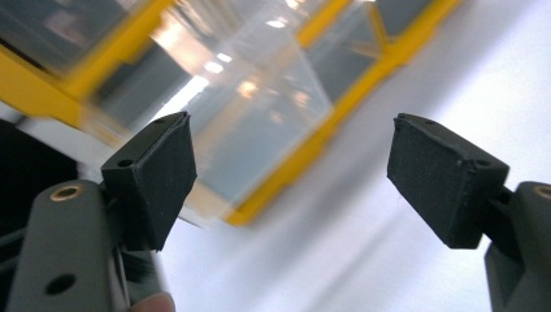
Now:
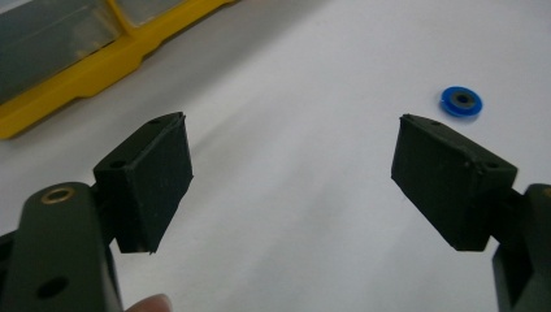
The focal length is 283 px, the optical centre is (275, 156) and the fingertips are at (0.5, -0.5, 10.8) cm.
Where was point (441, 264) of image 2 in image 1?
out of view
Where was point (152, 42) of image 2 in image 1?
[329, 128]
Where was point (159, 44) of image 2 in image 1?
[337, 129]
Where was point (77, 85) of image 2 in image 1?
[280, 176]
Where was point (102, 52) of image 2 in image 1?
[294, 147]
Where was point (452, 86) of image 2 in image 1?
out of view
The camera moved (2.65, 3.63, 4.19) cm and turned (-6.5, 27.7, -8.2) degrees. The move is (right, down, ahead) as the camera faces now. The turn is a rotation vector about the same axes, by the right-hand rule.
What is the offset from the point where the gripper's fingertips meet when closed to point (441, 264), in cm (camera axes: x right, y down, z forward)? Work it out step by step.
In image 1: out of view, so can't triangulate
Depth by eye ≈ 16.4 cm
Right of the camera = (x − centre x) × depth ÷ focal length = (441 − 275) × 16.4 ÷ 283 = 9.6 cm
Down from the camera = (y − centre y) × depth ÷ focal length = (264 − 156) × 16.4 ÷ 283 = 6.3 cm
From the fingertips = (right, down, depth) − fingertips = (9.6, 6.3, 16.4) − (0.5, -0.5, 10.8) = (9.1, 6.8, 5.6) cm
Is that point where the fingertips would close? no
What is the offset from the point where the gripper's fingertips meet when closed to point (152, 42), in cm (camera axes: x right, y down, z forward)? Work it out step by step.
In image 1: (329, 128)
Lens distortion: small
Without the rotation = (329, 128) rotated by (6.5, -27.7, 8.2) degrees = (195, 92)
Shift in y = 92 − 42 = 50 px
Pixels from centre = 92 − 156 = -64 px
Depth = (focal length × move down − pixels from centre × move ahead) ÷ shift = (283 × 3.63 − (-64) × 4.19) ÷ 50 = (1027.29 − (-268.16)) ÷ 50 = 1295.45 ÷ 50 = 25.9 cm
Right of the camera ≈ -11.4 cm
Down from the camera ≈ -10.6 cm
From the fingertips = (right, down, depth) − fingertips = (-11.4, -10.6, 25.9) − (0.5, -0.5, 10.8) = (-11.9, -10.1, 15.1) cm
Is that point where the fingertips would close? no
